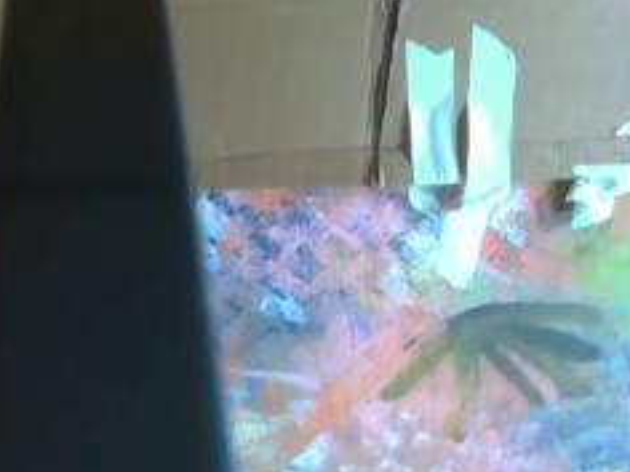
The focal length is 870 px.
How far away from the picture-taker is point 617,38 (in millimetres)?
1025

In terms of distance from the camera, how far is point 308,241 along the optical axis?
108.9cm

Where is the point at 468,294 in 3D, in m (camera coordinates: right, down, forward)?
(0.186, 0.075, 1.187)

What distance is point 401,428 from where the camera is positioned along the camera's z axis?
129.1 centimetres

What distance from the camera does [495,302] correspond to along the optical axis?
120.1 centimetres

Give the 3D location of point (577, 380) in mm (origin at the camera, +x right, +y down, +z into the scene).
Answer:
(347, 199, 1307)

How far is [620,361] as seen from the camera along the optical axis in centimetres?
129.9

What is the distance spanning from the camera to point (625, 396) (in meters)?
1.339

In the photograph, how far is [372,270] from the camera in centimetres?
113.4

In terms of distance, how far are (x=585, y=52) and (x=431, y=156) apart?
19.0 cm

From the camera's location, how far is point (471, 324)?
3.982 ft

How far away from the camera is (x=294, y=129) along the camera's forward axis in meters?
0.995

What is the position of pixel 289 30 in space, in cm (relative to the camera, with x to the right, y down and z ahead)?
(-3.1, -21.5, 93.1)

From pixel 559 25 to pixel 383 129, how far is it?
0.206 metres

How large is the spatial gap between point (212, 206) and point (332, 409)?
377mm

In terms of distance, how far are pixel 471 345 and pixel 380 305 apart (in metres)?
0.150

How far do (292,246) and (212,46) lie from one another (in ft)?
0.928
